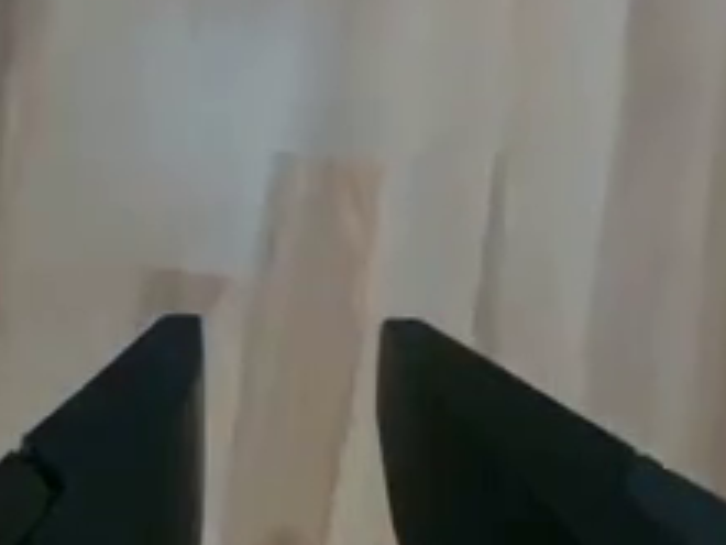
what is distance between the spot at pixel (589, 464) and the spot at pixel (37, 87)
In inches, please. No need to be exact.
Best guess: 13 inches.
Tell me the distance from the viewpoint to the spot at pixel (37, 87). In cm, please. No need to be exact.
Depth: 37 centimeters.
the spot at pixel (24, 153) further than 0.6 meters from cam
no
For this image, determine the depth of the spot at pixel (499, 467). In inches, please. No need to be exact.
I'd estimate 3 inches.
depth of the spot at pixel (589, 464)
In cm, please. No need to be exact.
It's about 8 centimeters away.
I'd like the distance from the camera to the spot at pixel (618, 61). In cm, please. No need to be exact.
I'd say 43 centimeters.
